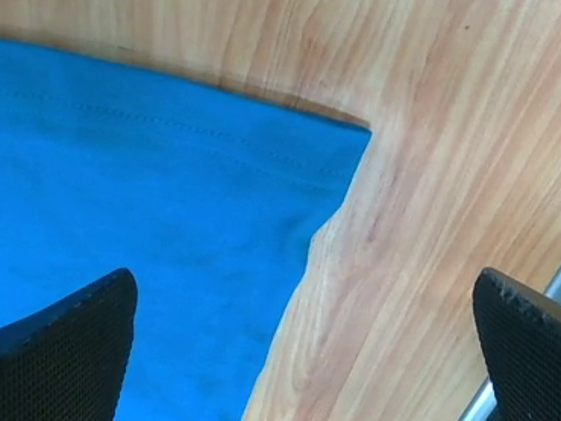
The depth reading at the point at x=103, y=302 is 5 inches.
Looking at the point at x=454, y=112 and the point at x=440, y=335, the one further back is the point at x=440, y=335.
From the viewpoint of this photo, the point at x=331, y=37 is 6 inches away.
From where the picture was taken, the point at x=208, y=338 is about 9 inches away.
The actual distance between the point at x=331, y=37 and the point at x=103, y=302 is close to 4 inches.
